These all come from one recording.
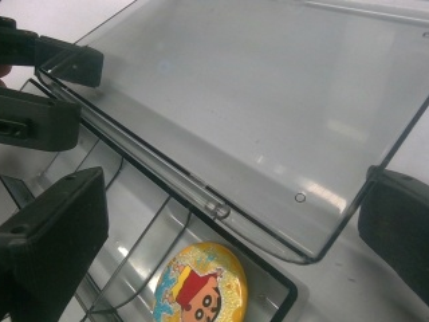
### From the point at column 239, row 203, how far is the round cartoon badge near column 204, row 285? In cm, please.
4.0 cm

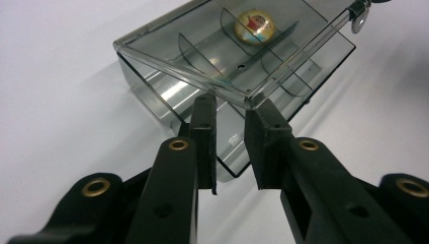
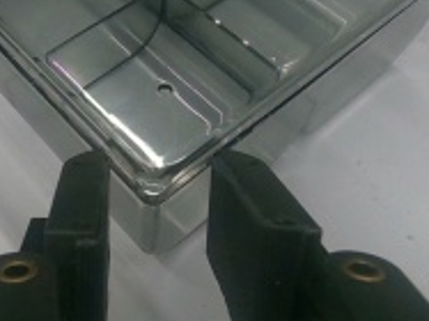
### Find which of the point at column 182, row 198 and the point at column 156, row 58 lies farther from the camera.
the point at column 156, row 58

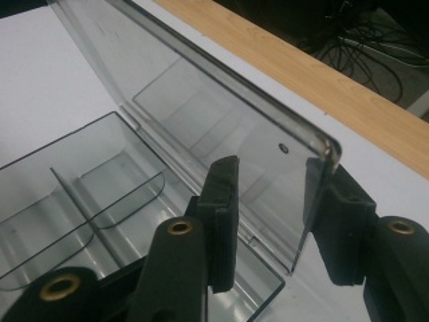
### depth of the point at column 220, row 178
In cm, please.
8.9 cm

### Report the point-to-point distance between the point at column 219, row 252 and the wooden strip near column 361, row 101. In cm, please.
32.8 cm

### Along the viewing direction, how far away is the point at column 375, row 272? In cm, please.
6.4 cm

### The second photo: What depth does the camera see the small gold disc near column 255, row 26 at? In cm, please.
23.8 cm

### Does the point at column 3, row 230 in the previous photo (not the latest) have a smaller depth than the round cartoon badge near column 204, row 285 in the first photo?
no

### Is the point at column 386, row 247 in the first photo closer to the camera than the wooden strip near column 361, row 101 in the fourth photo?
yes

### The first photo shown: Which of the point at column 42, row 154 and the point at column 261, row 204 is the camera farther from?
the point at column 42, row 154

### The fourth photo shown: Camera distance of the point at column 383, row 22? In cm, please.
170.9 cm

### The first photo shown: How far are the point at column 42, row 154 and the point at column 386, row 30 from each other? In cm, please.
22.3 cm

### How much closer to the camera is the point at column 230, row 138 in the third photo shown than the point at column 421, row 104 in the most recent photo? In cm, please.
116.2 cm

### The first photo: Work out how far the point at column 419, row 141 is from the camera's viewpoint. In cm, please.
11.8 cm

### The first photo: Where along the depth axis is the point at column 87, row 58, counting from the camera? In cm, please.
18.5 cm

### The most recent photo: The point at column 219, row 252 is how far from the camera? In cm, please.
7.6 cm

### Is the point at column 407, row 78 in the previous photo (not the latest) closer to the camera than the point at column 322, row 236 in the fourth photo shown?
no

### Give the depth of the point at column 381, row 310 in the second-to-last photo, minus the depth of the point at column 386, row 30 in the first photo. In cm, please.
-7.8 cm

